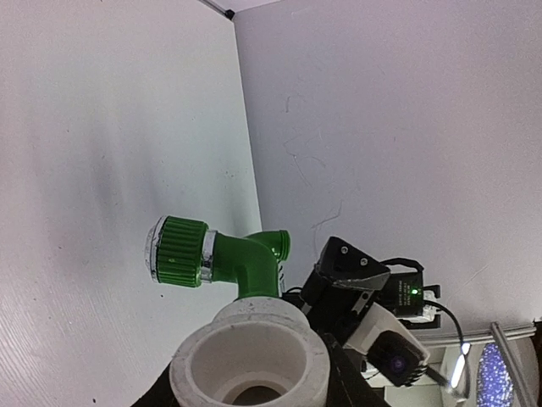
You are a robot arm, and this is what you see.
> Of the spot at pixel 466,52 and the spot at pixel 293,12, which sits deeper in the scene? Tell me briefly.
I'd go with the spot at pixel 293,12.
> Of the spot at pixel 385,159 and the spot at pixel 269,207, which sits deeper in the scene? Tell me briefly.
I'd go with the spot at pixel 269,207.
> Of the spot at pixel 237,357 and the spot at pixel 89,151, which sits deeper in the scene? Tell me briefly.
I'd go with the spot at pixel 89,151.
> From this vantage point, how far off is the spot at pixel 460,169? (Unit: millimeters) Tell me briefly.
Close to 628mm.
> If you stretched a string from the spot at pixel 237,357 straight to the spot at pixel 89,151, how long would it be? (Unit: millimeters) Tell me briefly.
roughly 324mm
